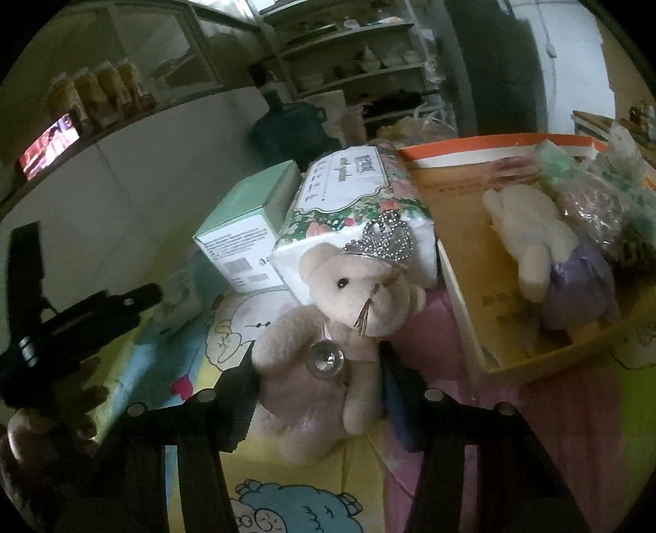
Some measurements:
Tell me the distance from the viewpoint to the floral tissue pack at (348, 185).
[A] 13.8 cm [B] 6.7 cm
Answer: [A] 13.8 cm
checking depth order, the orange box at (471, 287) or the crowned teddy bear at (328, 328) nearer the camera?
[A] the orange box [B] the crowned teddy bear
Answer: [B] the crowned teddy bear
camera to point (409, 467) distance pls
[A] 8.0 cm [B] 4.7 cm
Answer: [A] 8.0 cm
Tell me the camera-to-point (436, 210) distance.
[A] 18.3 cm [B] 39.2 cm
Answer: [A] 18.3 cm
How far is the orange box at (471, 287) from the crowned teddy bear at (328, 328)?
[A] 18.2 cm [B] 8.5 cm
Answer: [B] 8.5 cm
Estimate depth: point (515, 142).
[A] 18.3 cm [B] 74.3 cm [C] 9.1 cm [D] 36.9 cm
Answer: [A] 18.3 cm
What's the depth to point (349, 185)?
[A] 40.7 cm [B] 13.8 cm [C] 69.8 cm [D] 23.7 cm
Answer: [B] 13.8 cm
